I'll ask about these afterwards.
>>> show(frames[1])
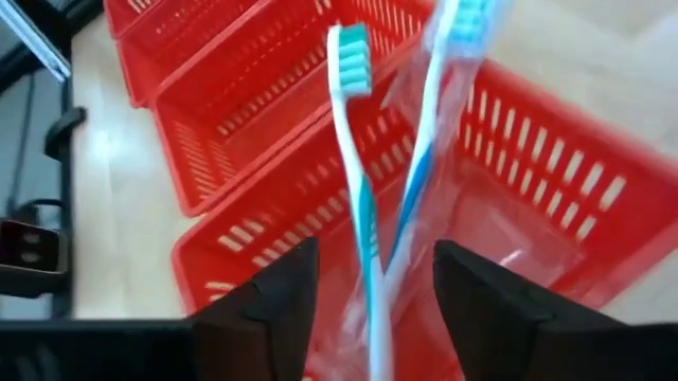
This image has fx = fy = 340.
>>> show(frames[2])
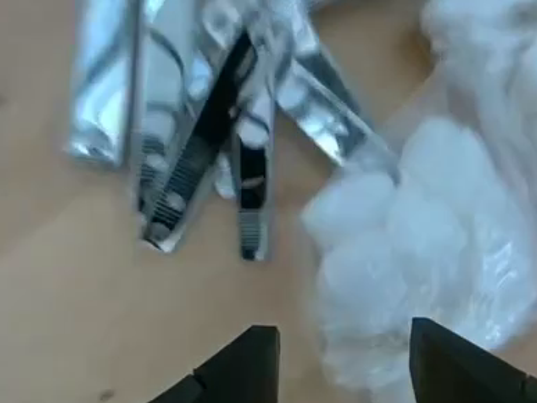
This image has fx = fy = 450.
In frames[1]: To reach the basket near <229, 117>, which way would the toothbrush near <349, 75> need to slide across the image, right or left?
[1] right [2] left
2
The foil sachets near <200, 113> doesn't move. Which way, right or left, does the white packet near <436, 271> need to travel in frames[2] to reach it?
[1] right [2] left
2
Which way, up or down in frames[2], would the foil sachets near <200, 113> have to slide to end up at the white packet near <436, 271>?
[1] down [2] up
1
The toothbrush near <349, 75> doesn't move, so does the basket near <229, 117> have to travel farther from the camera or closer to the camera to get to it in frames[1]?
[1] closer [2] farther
1
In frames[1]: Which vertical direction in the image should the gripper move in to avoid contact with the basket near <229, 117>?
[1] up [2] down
2
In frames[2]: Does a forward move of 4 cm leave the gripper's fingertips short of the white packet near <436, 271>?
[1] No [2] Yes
1
